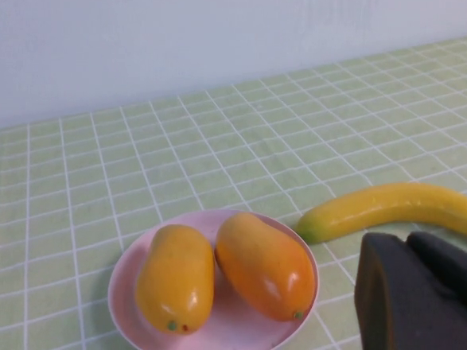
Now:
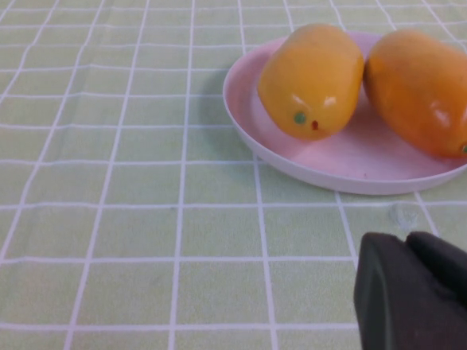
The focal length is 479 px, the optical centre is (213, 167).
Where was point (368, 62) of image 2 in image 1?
[216, 250]
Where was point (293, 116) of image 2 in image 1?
[166, 325]
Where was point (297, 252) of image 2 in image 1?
out of view
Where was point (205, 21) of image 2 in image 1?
[83, 219]
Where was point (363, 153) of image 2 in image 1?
[231, 326]
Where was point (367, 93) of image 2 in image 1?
[222, 272]
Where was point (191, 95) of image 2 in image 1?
[83, 305]
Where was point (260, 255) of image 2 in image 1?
out of view
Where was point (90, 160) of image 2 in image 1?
out of view
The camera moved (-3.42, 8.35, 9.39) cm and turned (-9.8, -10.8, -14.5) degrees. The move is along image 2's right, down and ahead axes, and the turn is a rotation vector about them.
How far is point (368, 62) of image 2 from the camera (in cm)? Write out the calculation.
Match in image 1: (216, 250)
Lens distortion: small
Corrected for the turn = (216, 250) rotated by (9.8, 10.8, 14.5) degrees = (295, 178)
Parallax in y = 178 - 62 = 116 px
Pixels from centre = 178 - 167 = 11 px
Depth = (focal length * move down - pixels from centre * move ahead) / parallax = (479 * 8.35 - 11 * 9.39) / 116 = (3999.65 - 103.29) / 116 = 3896.36 / 116 = 33.6 cm
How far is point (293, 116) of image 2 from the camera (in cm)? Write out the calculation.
Match in image 1: (166, 325)
Lens distortion: small
Corrected for the turn = (166, 325) rotated by (9.8, 10.8, 14.5) degrees = (230, 233)
Parallax in y = 233 - 116 = 117 px
Pixels from centre = 233 - 167 = 66 px
Depth = (focal length * move down - pixels from centre * move ahead) / parallax = (479 * 8.35 - 66 * 9.39) / 117 = (3999.65 - 619.74) / 117 = 3379.91 / 117 = 28.9 cm
